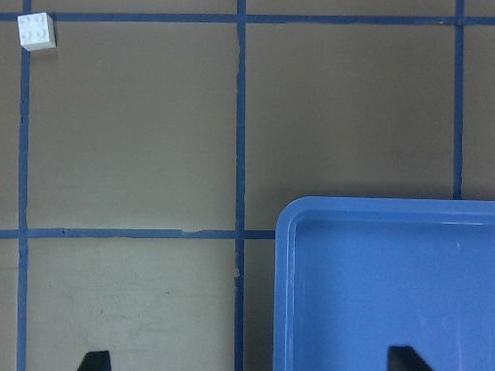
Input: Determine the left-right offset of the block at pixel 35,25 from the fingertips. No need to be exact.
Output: 20 cm to the left, more or less.
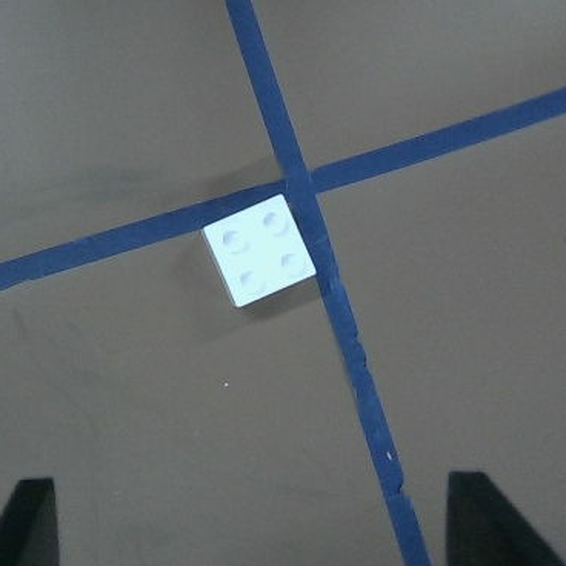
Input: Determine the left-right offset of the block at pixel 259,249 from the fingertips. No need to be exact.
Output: 1 cm to the right, more or less.
